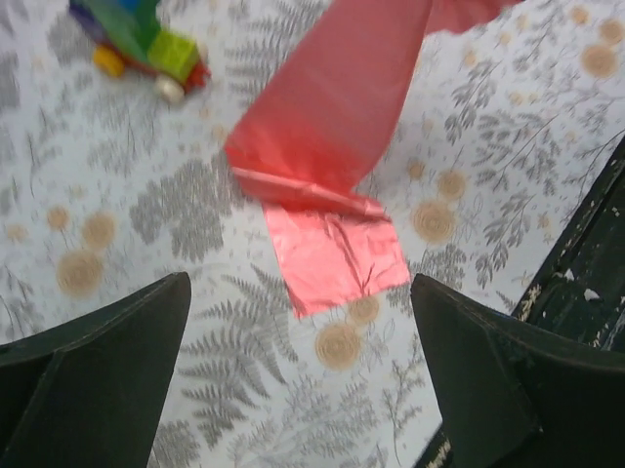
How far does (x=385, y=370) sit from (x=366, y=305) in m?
0.06

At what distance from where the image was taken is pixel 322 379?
33.5 centimetres

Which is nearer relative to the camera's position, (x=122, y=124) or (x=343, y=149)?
(x=343, y=149)

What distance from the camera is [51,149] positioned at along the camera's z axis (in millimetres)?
353

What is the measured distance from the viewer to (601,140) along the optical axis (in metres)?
0.39

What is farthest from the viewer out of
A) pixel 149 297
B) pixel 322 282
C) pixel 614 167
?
pixel 614 167

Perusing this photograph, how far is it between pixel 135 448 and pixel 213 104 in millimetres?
328

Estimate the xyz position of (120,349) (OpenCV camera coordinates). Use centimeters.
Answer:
(-4.6, 2.8, 9.4)

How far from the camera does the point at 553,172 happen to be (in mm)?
380

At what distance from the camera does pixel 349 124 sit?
303 millimetres

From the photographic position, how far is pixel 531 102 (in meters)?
0.39

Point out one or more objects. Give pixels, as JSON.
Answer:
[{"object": "film", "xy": [331, 127]}]

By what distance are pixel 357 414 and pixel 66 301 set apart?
0.895 feet

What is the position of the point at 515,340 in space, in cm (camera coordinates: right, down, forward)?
(4.6, 2.3, 8.3)

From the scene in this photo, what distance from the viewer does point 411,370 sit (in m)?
0.34

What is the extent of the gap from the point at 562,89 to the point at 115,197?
462 millimetres

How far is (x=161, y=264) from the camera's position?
0.34 meters
